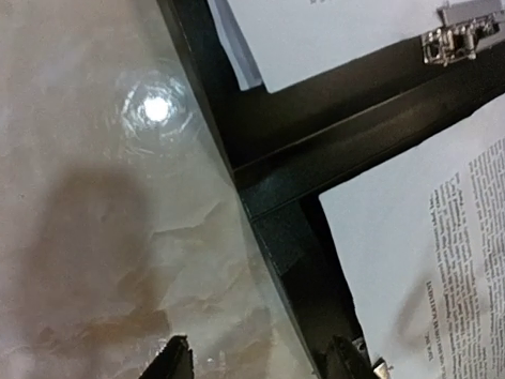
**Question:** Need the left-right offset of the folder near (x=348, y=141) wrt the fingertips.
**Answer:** 1.4 inches to the right

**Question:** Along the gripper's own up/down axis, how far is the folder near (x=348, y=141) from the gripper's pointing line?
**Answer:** 1.4 inches up

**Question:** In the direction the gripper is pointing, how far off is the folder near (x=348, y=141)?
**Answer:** 2.8 inches

